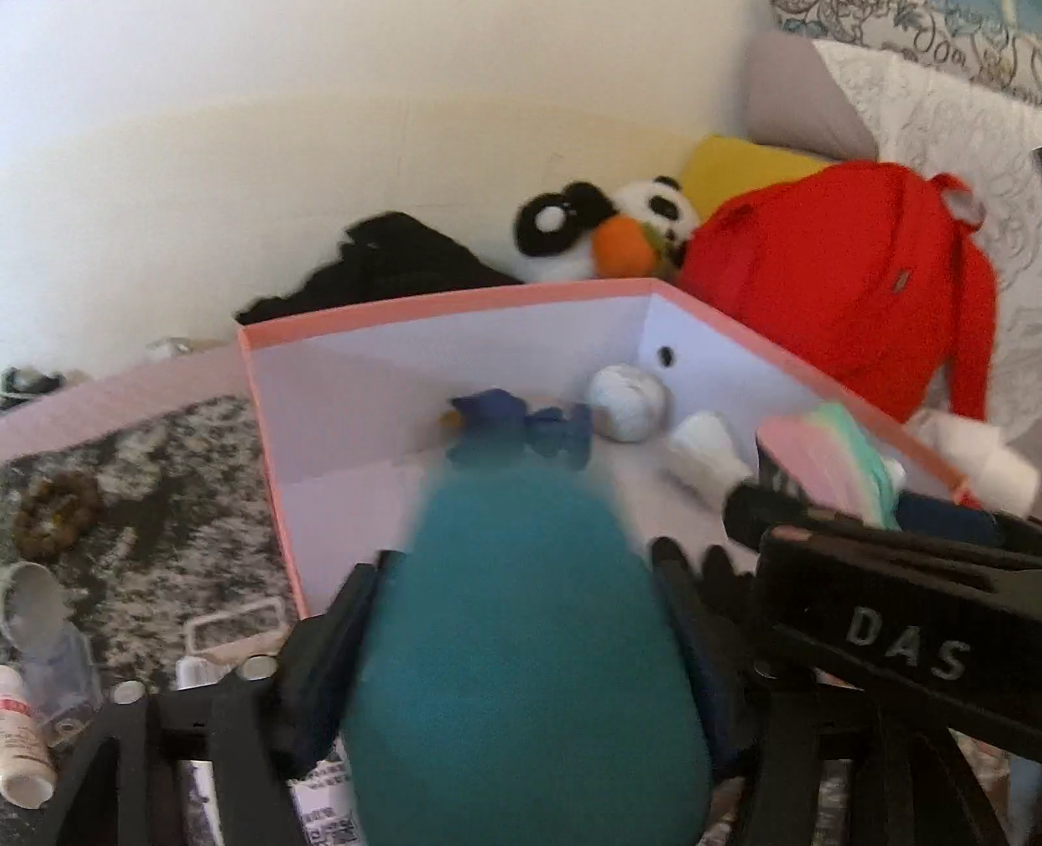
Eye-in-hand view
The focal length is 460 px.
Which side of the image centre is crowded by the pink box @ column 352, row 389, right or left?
Left.

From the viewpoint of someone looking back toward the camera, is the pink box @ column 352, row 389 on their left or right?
Right.

